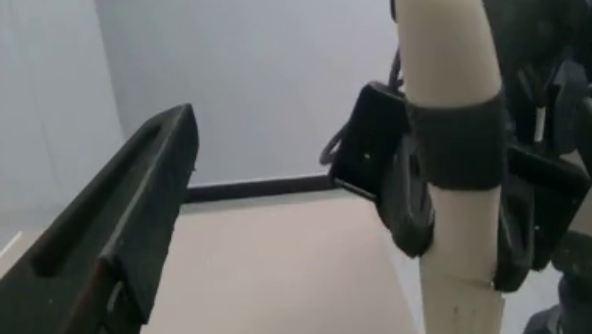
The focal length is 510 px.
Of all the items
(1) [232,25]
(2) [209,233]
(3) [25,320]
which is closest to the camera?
(3) [25,320]

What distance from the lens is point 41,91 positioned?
41.84 inches

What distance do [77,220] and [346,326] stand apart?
0.582 meters

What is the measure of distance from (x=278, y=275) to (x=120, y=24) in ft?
4.014

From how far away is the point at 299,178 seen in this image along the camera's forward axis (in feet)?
6.968

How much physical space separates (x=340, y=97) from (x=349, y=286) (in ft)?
4.425

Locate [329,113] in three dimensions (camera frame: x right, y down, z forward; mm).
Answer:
(142, -216, 2018)

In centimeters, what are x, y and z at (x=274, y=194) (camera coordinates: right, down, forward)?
(-7.8, 11.2, 215.6)

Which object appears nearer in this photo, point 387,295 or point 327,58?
point 387,295

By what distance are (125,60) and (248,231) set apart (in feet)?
3.408

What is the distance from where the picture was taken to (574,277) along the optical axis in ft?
1.450

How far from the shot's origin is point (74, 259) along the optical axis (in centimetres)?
8.6

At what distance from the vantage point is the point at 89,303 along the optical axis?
8.0cm

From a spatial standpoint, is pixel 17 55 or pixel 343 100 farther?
pixel 343 100

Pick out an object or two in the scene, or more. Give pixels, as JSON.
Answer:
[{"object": "knife", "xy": [454, 181]}]

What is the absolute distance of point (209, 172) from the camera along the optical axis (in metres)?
2.042

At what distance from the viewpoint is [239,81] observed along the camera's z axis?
191.2cm

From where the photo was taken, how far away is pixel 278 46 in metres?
1.837
